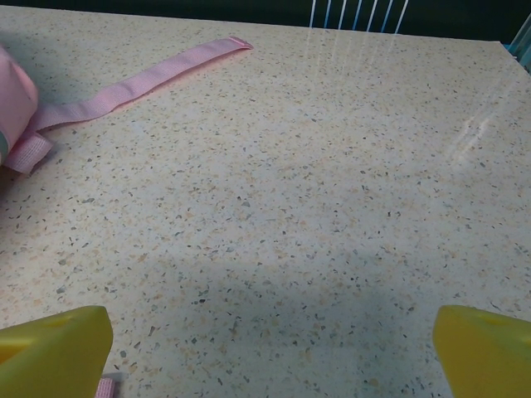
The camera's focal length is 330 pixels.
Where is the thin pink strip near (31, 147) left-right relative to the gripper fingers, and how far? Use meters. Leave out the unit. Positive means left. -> 0.156
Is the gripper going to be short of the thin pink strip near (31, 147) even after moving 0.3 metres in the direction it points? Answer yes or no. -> no
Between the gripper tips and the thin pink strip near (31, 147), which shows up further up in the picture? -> the thin pink strip near (31, 147)
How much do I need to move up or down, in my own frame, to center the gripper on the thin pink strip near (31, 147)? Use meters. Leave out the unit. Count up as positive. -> 0.011
